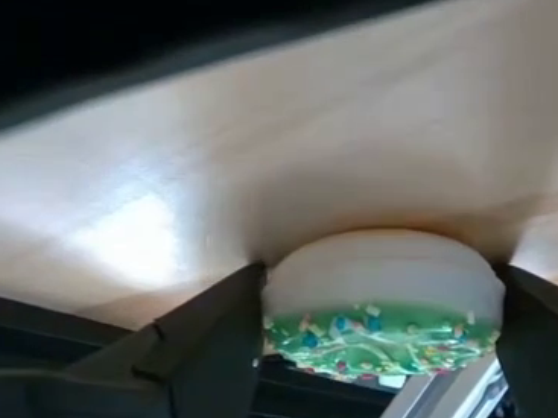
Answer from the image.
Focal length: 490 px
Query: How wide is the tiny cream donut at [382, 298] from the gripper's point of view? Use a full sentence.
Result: The tiny cream donut at [382, 298] is approximately 28 mm in width.
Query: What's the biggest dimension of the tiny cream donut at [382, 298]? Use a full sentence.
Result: The length of the tiny cream donut at [382, 298] is about 44 mm.
